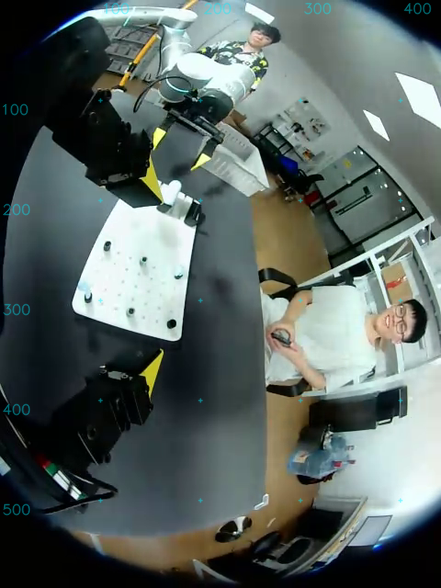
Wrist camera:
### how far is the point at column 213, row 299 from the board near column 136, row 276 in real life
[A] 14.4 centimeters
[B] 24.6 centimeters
[A] 14.4 centimeters

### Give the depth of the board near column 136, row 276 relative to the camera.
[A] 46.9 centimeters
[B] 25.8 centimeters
[B] 25.8 centimeters

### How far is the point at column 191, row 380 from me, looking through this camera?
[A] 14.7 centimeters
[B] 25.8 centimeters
[B] 25.8 centimeters

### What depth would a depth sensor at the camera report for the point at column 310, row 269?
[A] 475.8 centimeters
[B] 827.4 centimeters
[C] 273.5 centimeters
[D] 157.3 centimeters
[C] 273.5 centimeters

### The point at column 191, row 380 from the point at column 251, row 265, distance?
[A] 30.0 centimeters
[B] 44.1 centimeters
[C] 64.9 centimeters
[A] 30.0 centimeters

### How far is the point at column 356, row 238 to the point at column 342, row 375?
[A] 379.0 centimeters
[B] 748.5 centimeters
[A] 379.0 centimeters

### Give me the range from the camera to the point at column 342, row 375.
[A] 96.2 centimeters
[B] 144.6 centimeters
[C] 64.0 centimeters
[C] 64.0 centimeters

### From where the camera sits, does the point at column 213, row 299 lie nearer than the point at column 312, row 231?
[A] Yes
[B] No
[A] Yes

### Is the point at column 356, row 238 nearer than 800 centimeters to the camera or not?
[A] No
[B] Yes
[B] Yes

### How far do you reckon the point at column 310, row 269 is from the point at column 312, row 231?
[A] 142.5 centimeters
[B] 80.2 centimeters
[A] 142.5 centimeters

